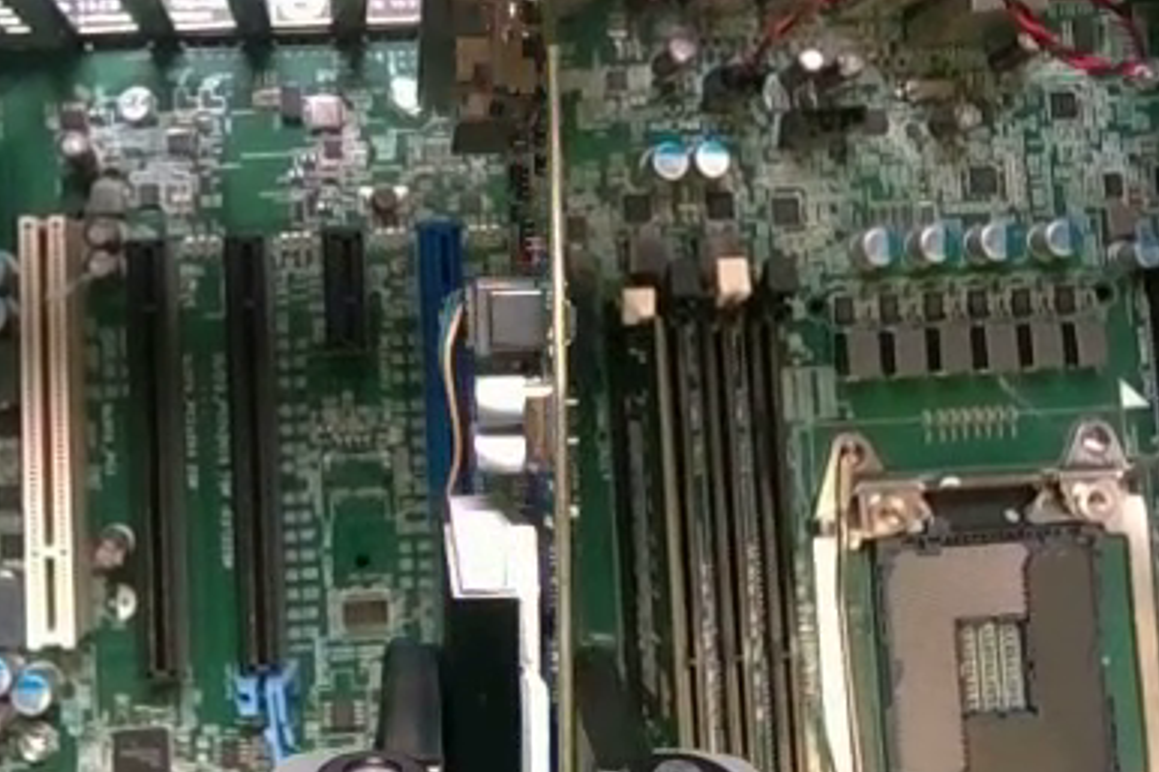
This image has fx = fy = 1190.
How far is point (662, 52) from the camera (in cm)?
25.8
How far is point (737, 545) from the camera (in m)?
0.251
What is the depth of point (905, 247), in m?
0.262
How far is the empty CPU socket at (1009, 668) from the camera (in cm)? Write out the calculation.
True size: about 4.8 cm
Edges: (886, 677), (1101, 663)
Apparent size = sqrt((1101 - 886)^2 + (677 - 663)^2) = 215 px
Depth = focal length * true size / apparent size = 1190 * 4.8 / 215 = 26.6 cm
